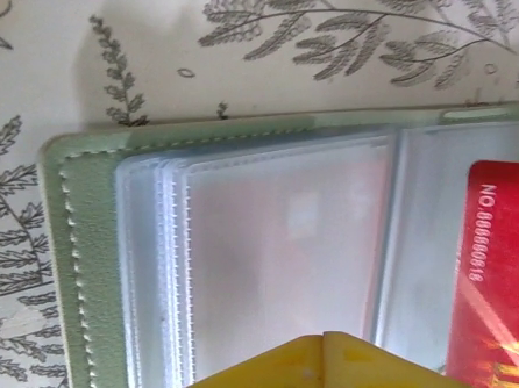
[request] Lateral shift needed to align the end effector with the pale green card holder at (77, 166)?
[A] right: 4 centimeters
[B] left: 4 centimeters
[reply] B
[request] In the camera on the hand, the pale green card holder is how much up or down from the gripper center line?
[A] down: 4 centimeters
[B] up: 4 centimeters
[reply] B
